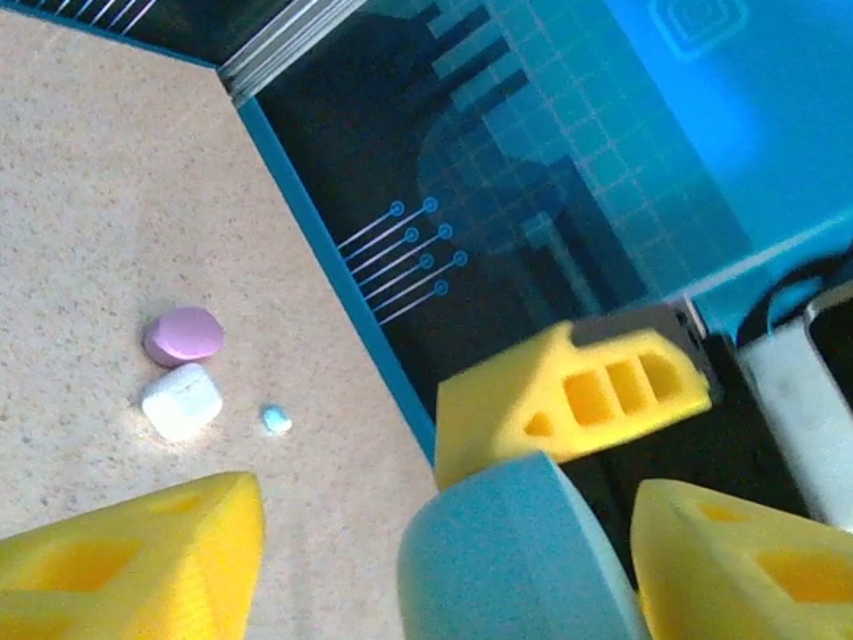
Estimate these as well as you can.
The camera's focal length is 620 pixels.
Question: need distance the rounded purple case near column 183, row 333 to the white case near column 179, row 401
A. 3.4 inches
B. 2.2 inches
Answer: B

Question: Tell me how long the rounded purple case near column 183, row 333 is, end to end.
A. 0.5 inches
B. 5.0 inches
C. 2.4 inches
D. 1.1 inches
Answer: C

Question: Can you estimate how wide the rounded purple case near column 183, row 333 actually is?
A. 0.8 inches
B. 0.4 inches
C. 3.6 inches
D. 1.7 inches
Answer: D

Question: how far away is the rounded purple case near column 183, row 333 from the camera in this shot
A. 11.9 inches
B. 26.8 inches
C. 17.9 inches
D. 40.2 inches
Answer: C

